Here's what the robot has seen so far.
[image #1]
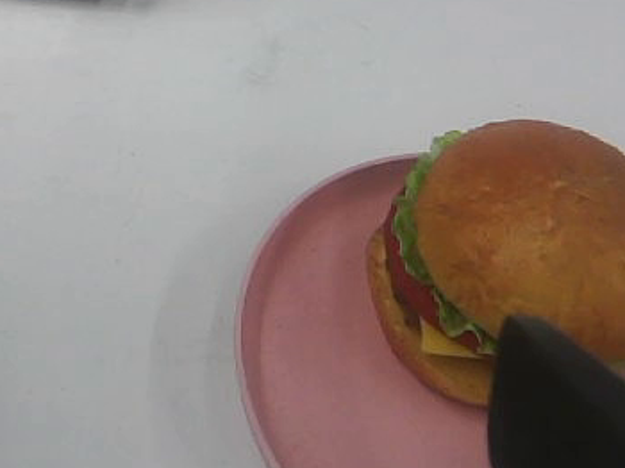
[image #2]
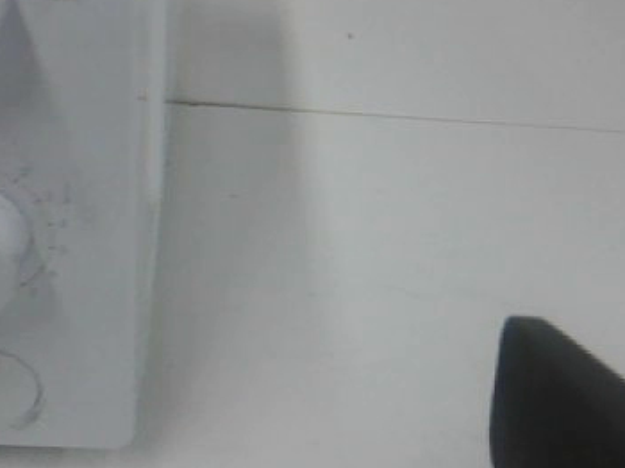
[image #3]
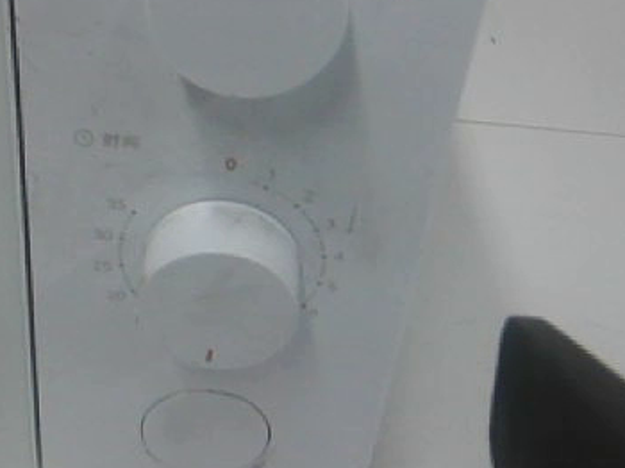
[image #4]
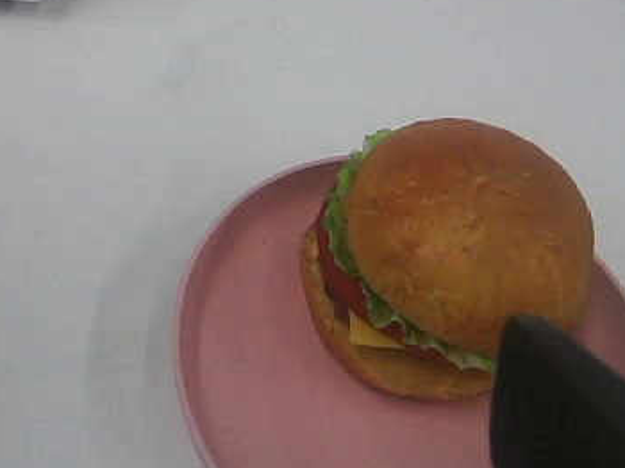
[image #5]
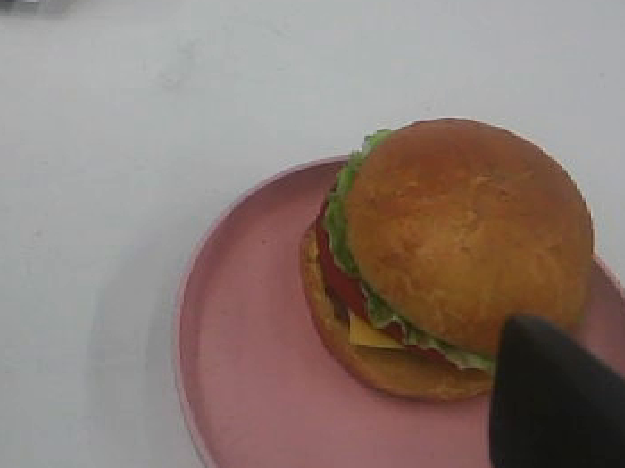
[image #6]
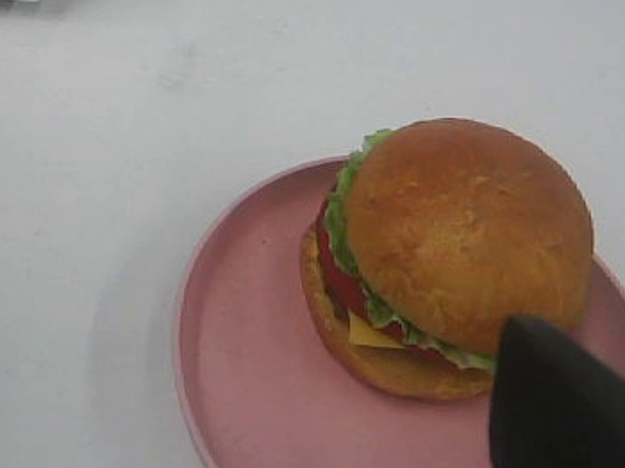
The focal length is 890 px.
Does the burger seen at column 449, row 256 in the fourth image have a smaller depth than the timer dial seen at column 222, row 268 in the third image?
nope
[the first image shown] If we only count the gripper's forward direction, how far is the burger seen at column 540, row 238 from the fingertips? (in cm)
17.6
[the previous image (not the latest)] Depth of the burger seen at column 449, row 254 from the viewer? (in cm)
32.6
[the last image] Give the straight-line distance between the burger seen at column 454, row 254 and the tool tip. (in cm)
21.9
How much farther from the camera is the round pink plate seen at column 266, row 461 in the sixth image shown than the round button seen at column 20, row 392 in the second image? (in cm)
7.6
